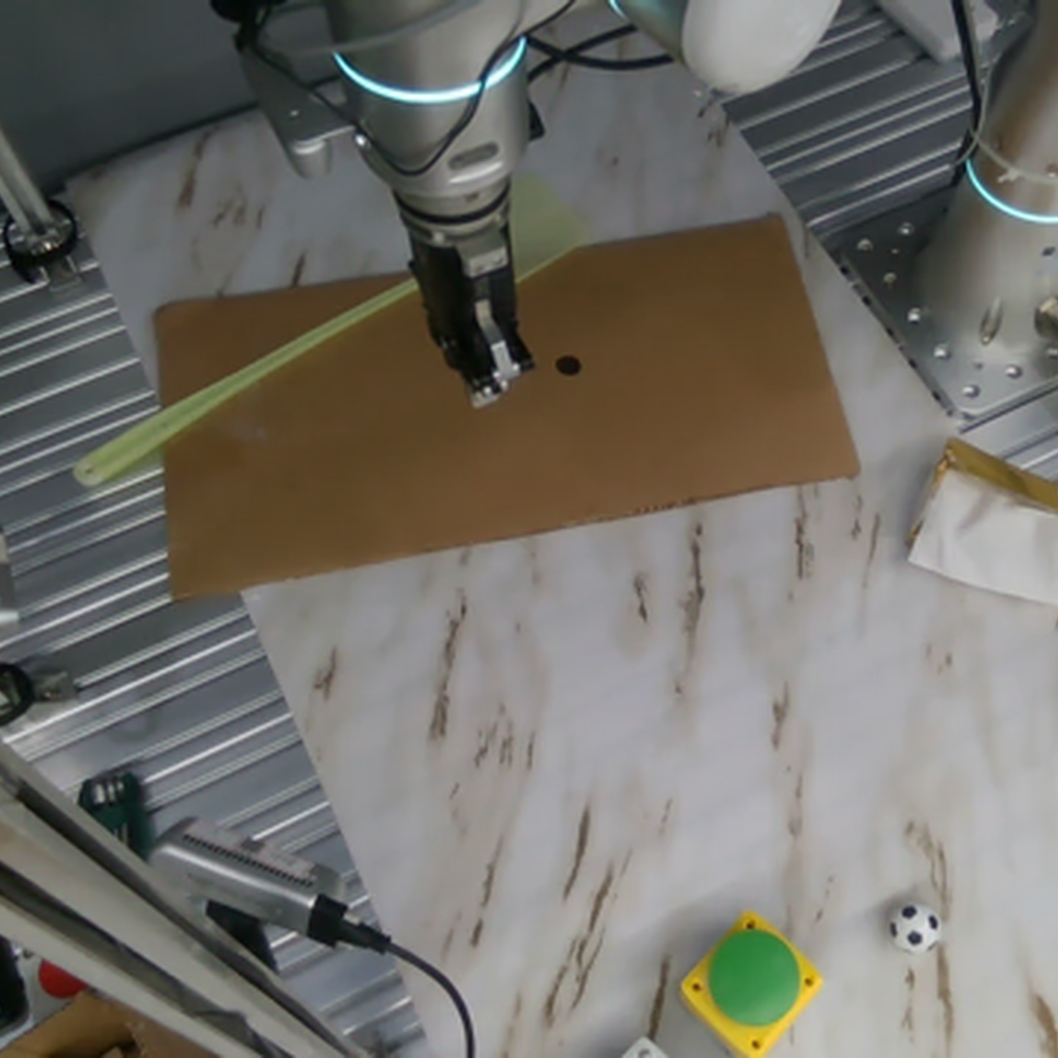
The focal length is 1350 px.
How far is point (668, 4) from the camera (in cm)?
64.2
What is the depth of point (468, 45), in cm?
67.1
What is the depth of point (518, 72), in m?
0.732
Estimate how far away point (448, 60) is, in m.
0.672
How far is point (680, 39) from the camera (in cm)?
65.0
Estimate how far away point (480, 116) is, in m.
0.714
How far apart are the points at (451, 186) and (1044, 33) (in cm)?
46.1
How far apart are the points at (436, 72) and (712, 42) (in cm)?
14.3
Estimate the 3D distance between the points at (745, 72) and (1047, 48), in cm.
39.1
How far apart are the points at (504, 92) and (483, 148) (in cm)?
3.3
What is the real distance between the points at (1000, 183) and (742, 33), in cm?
49.0
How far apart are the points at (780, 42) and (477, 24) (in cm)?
14.9
